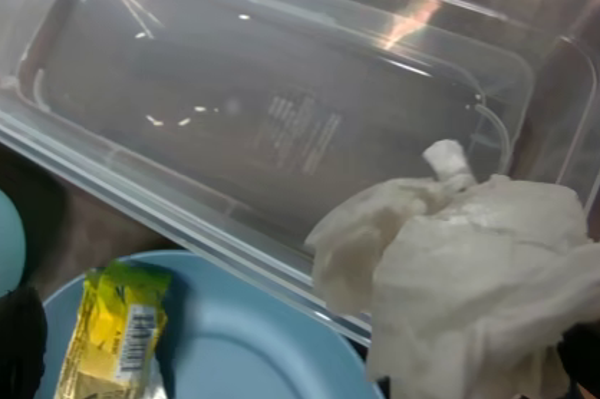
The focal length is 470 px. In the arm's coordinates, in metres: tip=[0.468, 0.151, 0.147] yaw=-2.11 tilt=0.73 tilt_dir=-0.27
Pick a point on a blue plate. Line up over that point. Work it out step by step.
Blue plate: pixel (254, 359)
Where the gripper would land: (335, 302)
Offset right in the picture ≈ -0.041 m
Offset up in the picture ≈ -0.028 m
Picture right, in the arm's axes = (cos(yaw), sin(yaw)) = (cos(-2.11), sin(-2.11)) = (-0.513, -0.858)
Picture up, in the arm's axes = (-sin(yaw), cos(yaw)) = (0.858, -0.513)
Move = offset right × picture right + offset up × picture up = -0.041 × (-0.513, -0.858) + (-0.028) × (0.858, -0.513) = (-0.003, 0.050) m
Target = tip + move = (0.468, 0.151) + (-0.003, 0.050) = (0.465, 0.201) m
Distance to move = √((-0.003)² + 0.050²) = 0.050 m
Lined up before the move (within 0.02 m)? 0.050 ≥ 0.02, so no
